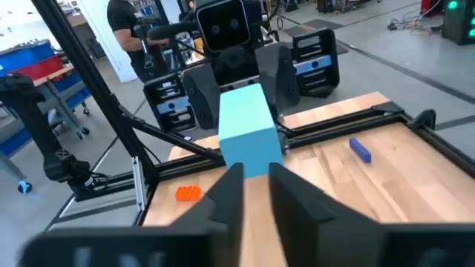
Input: Quick check: width of the teal block near (249, 144)?
Output: 2.9cm.
Input: What is the distance between the camera and the teal block near (249, 144)?
Output: 12.1cm.
